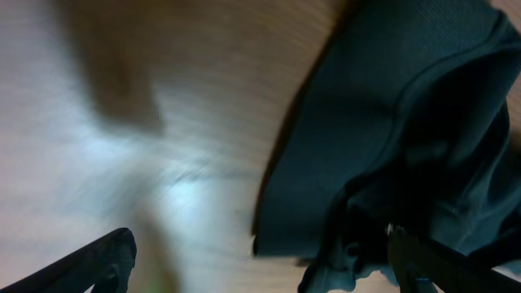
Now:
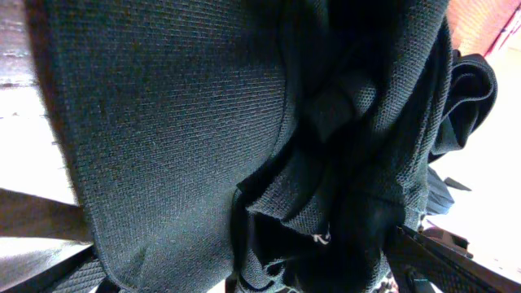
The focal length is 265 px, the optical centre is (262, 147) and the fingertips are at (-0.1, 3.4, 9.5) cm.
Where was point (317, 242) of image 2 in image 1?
[387, 236]
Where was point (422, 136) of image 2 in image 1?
[474, 177]
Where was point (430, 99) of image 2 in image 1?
[486, 158]
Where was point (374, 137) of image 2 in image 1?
[443, 172]
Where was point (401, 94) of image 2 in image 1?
[464, 150]
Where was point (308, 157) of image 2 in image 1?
[393, 179]
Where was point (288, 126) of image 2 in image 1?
[386, 155]
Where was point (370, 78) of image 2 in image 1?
[446, 138]
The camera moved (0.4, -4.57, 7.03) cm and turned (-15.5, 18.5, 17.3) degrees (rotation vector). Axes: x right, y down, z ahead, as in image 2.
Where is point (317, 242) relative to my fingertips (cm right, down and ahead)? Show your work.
Same point in image 1: (387, 236)
Lens distortion: small
With the camera's turn undone = (387, 236) rotated by (15.5, -18.5, -17.3) degrees = (299, 133)
Shift in y = 133 − 242 = -109 px
Pixels from centre = 133 − 147 = -14 px
Depth = (focal length × move down − pixels from centre × move ahead) ÷ shift = (265 × (-4.57) − (-14) × 7.03) ÷ (-109) = (-1211.05 − (-98.42)) ÷ (-109) = -1112.63 ÷ (-109) = 10.2 cm
Right of the camera = (x − centre x) × depth ÷ focal length = (317 − 262) × 10.2 ÷ 265 = 2.1 cm
Down from the camera = (y − centre y) × depth ÷ focal length = (242 − 147) × 10.2 ÷ 265 = 3.7 cm
From the fingertips = (right, down, depth) − fingertips = (2.1, 3.7, 10.2) − (-0.1, 3.4, 9.5) = (2.2, 0.3, 0.7) cm
Would closing now pinch that exact spot? maybe
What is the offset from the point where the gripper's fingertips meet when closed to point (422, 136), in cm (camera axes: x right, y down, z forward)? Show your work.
Same point in image 1: (474, 177)
Lens distortion: small
With the camera's turn undone = (474, 177) rotated by (15.5, -18.5, -17.3) degrees = (354, 62)
Shift in y = 62 − 136 = -74 px
Pixels from centre = 62 − 147 = -85 px
Depth = (focal length × move down − pixels from centre × move ahead) ÷ shift = (265 × (-4.57) − (-85) × 7.03) ÷ (-74) = (-1211.05 − (-597.55)) ÷ (-74) = -613.5 ÷ (-74) = 8.3 cm
Right of the camera = (x − centre x) × depth ÷ focal length = (422 − 262) × 8.3 ÷ 265 = 5.0 cm
Down from the camera = (y − centre y) × depth ÷ focal length = (136 − 147) × 8.3 ÷ 265 = -0.3 cm
From the fingertips = (right, down, depth) − fingertips = (5.0, -0.3, 8.3) − (-0.1, 3.4, 9.5) = (5.1, -3.7, -1.2) cm
Would closing now pinch that exact spot? no
